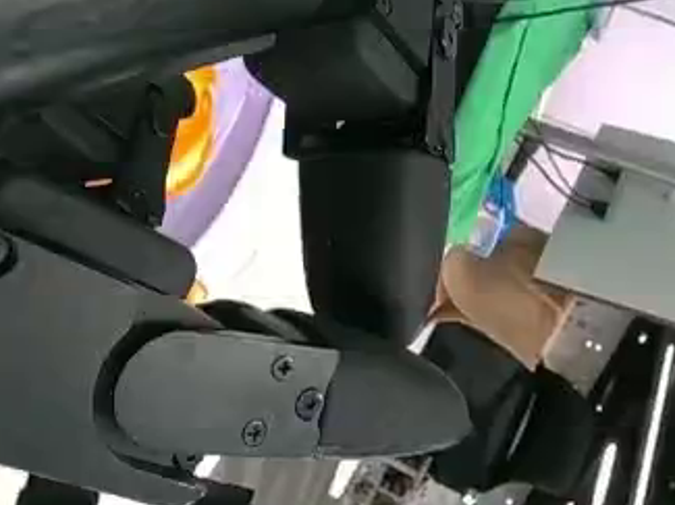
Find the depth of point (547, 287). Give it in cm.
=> About 142.9 centimeters
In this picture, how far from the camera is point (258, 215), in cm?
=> About 62.8 centimeters
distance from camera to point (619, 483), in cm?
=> About 630.1 centimeters
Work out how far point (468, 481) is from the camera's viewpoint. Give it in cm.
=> About 252.3 centimeters
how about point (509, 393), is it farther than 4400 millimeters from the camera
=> No
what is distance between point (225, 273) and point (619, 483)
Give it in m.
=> About 6.370 meters
